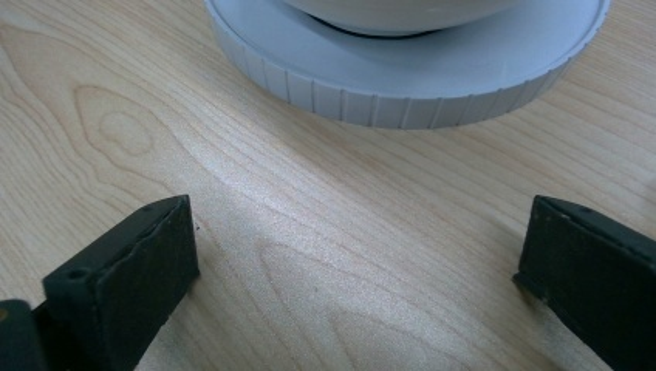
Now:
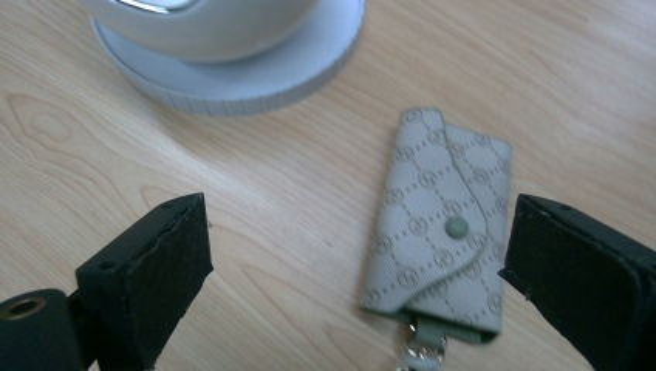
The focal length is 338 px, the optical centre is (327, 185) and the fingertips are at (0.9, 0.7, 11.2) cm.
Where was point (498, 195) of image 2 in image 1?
out of view
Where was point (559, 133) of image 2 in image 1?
out of view
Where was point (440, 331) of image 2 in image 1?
out of view
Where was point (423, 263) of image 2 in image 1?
out of view
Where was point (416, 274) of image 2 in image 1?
out of view
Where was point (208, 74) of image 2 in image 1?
[360, 56]
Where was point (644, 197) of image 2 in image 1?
out of view
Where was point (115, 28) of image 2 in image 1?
out of view
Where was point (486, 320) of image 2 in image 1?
out of view
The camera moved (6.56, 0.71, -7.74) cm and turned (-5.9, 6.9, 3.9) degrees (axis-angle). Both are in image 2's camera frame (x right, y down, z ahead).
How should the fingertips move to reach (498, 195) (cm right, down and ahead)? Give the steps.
Same point in image 1: out of view, so can't triangulate
Estimated depth ≈ 16.8 cm
Right of the camera = (x - centre x) * depth / focal length = (498 - 327) * 16.8 / 338 = 8.5 cm
Down from the camera = (y - centre y) * depth / focal length = (195 - 185) * 16.8 / 338 = 0.5 cm
Offset = (right, down, depth) - fingertips = (8.5, 0.5, 16.8) - (0.9, 0.7, 11.2) = (7.6, -0.2, 5.6) cm
Would closing now pinch that exact spot? no
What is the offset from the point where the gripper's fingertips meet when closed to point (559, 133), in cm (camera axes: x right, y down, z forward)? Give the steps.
Same point in image 1: out of view, so can't triangulate
Estimated depth ≈ 20.7 cm
Right of the camera ≈ 14.4 cm
Down from the camera ≈ -3.2 cm
Offset = (right, down, depth) - fingertips = (14.4, -3.2, 20.7) - (0.9, 0.7, 11.2) = (13.5, -3.9, 9.5) cm
Would closing now pinch that exact spot? no
